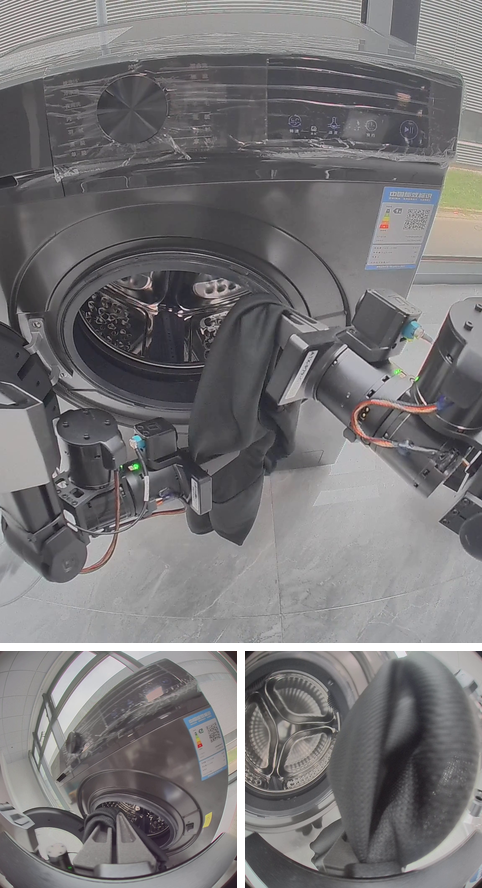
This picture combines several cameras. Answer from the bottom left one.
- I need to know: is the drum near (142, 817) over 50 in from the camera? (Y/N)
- N.
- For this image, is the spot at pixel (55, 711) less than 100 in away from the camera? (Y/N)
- Y.
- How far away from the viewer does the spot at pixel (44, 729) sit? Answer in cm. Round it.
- About 136 cm.
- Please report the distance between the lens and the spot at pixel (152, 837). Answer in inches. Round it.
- Roughly 11 in.
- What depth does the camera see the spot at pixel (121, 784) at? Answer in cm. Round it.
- The spot at pixel (121, 784) sits about 19 cm away.
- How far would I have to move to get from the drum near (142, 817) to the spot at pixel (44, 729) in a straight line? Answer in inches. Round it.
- About 100 in, straight-line.
